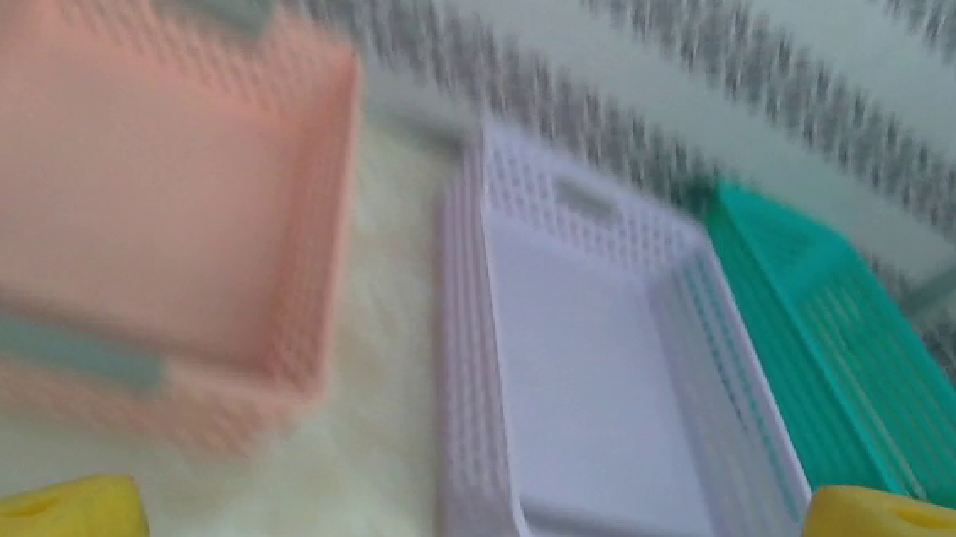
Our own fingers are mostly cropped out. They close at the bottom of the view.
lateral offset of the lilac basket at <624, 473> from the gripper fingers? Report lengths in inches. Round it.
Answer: 4 inches right
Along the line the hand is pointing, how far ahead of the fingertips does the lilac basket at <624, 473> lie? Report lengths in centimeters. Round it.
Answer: 30 centimeters
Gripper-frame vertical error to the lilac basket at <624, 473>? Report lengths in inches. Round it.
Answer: 10 inches down
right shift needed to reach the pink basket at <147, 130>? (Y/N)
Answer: N
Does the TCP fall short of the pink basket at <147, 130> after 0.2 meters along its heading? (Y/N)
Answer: Y
